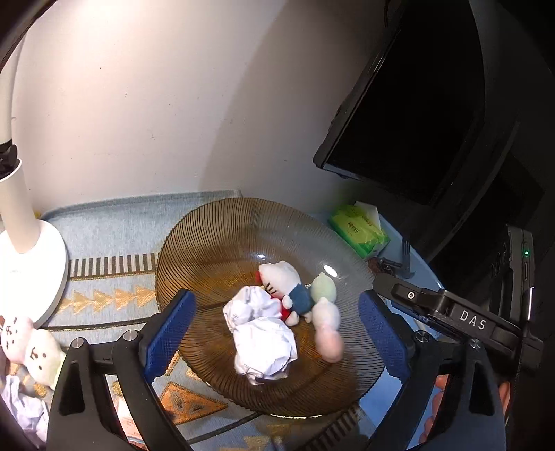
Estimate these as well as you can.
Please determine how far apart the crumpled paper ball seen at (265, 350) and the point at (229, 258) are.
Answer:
It's about 0.140 m.
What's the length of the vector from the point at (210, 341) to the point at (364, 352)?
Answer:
Just about 0.168 m.
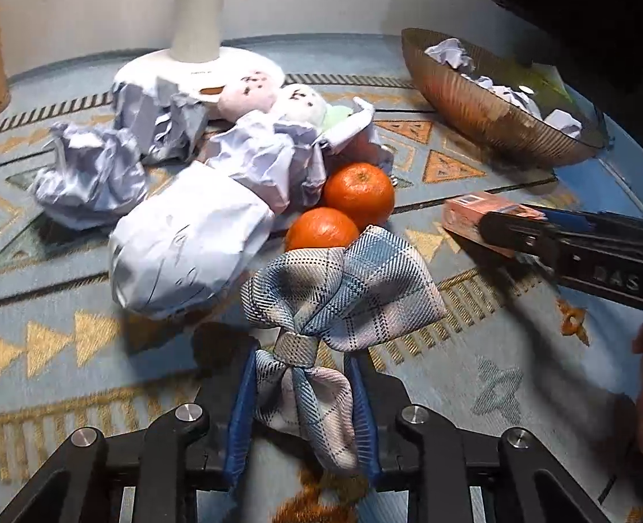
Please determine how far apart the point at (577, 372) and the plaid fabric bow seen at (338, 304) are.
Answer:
It's about 0.180 m.
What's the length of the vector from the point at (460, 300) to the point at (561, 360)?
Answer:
Just about 0.082 m.
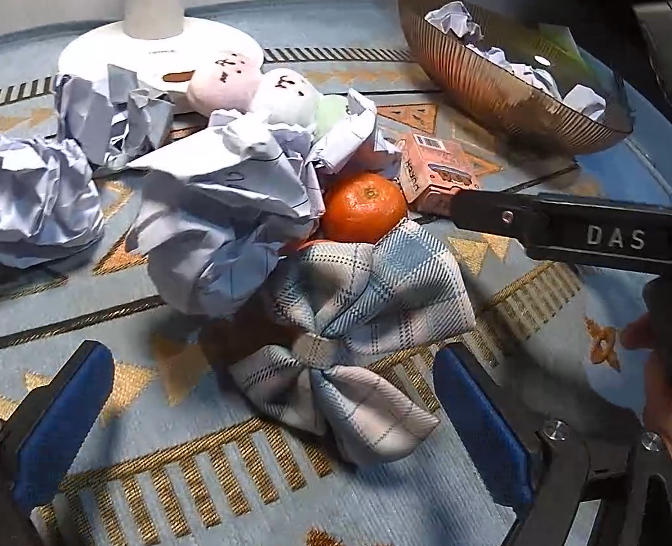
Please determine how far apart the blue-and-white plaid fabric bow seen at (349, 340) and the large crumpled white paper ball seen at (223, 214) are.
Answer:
It's about 0.051 m.
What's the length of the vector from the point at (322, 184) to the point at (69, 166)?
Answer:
Just about 0.105 m.
